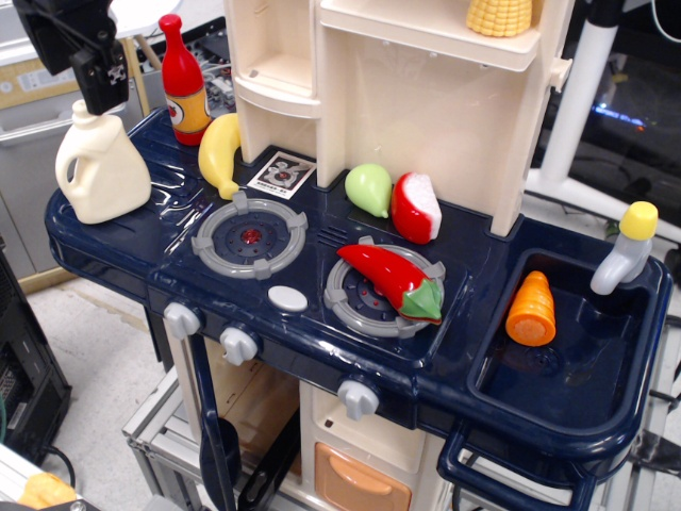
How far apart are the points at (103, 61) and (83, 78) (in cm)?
1.7
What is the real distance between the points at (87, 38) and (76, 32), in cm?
0.9
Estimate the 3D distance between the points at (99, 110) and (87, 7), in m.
0.062
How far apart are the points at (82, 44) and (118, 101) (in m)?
0.046
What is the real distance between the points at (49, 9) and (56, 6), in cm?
0.7
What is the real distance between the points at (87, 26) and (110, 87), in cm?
4.8
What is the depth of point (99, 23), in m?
0.373
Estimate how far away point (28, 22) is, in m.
0.405
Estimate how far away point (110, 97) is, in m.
0.418
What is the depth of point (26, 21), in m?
0.405
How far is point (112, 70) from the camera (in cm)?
37.9
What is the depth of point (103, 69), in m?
0.382
